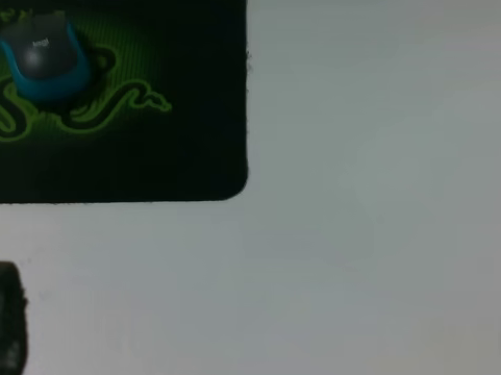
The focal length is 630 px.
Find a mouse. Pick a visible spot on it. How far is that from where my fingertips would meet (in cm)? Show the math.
Where the fingertips would meet: pixel (259, 299), depth ≈ 12.0 cm
Mouse: pixel (44, 58), depth ≈ 45.3 cm
Ahead = object depth - fingertip depth = 45.3 - 12.0 = 33.3 cm
Right of the fingertips ≈ -14.6 cm
Down from the fingertips ≈ -8.8 cm
Straight-line distance = sqrt(ahead^2 + right^2 + down^2) = sqrt(33.3^2 + (-14.6)^2 + (-8.8)^2) = 37.4 cm
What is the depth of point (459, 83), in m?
0.490
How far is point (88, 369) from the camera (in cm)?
35.9
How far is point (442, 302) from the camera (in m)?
0.382
